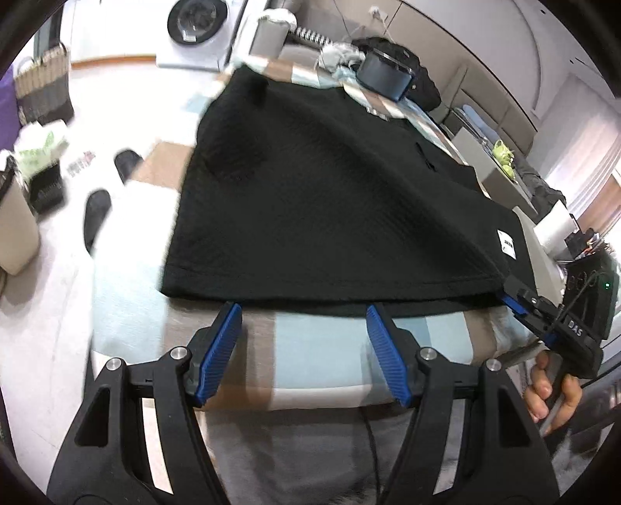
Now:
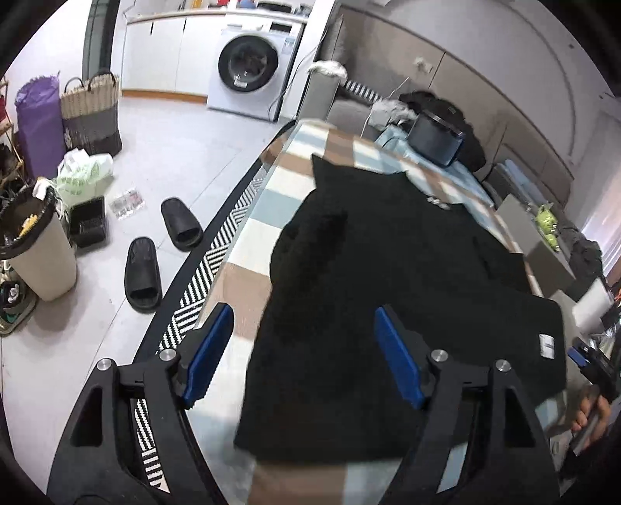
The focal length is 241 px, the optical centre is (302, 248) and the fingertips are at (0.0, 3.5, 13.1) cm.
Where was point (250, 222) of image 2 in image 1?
[181, 115]
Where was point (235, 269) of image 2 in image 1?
[165, 146]
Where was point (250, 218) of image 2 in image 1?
[182, 113]
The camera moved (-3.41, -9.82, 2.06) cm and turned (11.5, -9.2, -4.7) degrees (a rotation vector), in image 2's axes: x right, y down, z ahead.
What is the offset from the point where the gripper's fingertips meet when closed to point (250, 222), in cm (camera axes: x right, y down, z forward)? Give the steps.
Match in image 1: (181, 115)
Lens distortion: too large to triangulate
Depth by eye ≈ 29.2 cm
Right of the camera ≈ -6.5 cm
Down from the camera ≈ -3.2 cm
Offset = (right, down, depth) - fingertips = (-6.5, -3.2, 29.2) - (0.0, 3.5, 13.1) = (-6.5, -6.7, 16.1) cm
Between the fingers? no
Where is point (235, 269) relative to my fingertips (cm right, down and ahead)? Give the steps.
Match in image 1: (165, 146)
Lens distortion: too large to triangulate
Depth by eye ≈ 23.6 cm
Right of the camera ≈ -6.8 cm
Down from the camera ≈ 2.1 cm
Offset = (right, down, depth) - fingertips = (-6.8, 2.1, 23.6) - (0.0, 3.5, 13.1) = (-6.8, -1.4, 10.5) cm
Between the fingers? no
